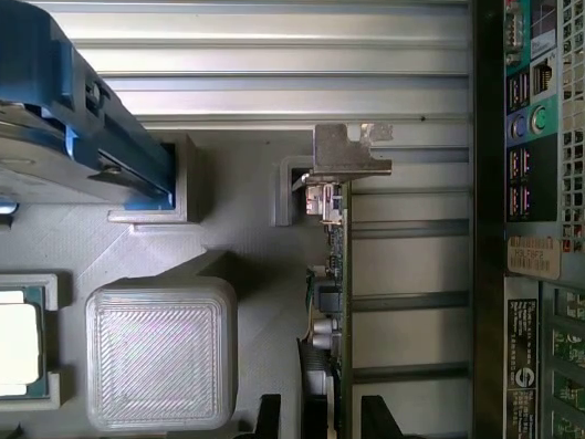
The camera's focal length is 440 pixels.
<question>Say the depth of the tray at (257, 291). Answer in a sentence.</question>
<answer>The depth is 8.9 in.</answer>
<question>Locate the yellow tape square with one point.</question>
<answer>I don't see a yellow tape square.</answer>
<question>I need to know if the ribbed gray square at (162, 352) is closer than 4.7 in to the camera.</question>
<answer>yes</answer>
<question>At which pixel can you see a hard drive, and how far away, in inches?</question>
<answer>(1, 136), 3.4 in</answer>
